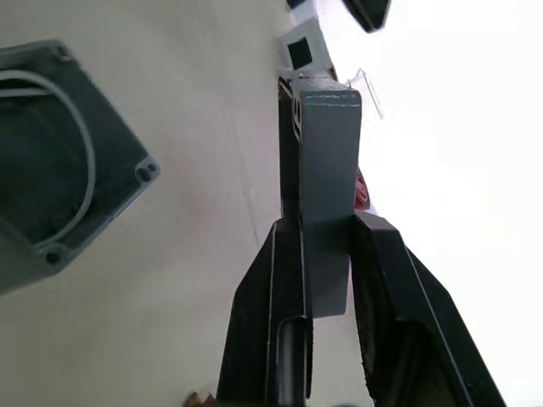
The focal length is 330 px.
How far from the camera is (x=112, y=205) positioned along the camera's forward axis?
0.14m

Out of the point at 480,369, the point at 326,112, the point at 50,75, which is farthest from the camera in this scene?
the point at 50,75

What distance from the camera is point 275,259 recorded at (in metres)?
0.07

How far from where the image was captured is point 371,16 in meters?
0.17

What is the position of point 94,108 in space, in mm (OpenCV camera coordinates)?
(-74, -39, 138)

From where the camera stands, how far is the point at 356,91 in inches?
3.23

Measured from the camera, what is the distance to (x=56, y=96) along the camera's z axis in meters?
0.13

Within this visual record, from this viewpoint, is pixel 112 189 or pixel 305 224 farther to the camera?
pixel 112 189

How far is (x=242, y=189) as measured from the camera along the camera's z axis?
12.35 inches

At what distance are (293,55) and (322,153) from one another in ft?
1.64

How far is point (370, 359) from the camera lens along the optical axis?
6.8 cm

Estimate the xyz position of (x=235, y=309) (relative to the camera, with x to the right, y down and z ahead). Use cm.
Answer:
(-0.7, 2.1, 6.4)

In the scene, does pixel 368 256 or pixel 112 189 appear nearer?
pixel 368 256

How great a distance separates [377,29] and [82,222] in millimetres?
169

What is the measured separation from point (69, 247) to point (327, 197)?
99 mm

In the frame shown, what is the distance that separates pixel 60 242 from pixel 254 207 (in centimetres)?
21.0

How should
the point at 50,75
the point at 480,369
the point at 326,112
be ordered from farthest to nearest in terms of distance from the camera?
the point at 50,75 → the point at 326,112 → the point at 480,369

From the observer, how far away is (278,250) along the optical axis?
75 mm

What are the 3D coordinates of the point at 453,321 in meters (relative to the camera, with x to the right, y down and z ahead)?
(0.034, 0.022, 0.061)

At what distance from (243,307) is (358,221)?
0.131 ft

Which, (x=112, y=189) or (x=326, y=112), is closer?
(x=326, y=112)

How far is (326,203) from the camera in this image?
88mm

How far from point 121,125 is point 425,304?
0.14 metres
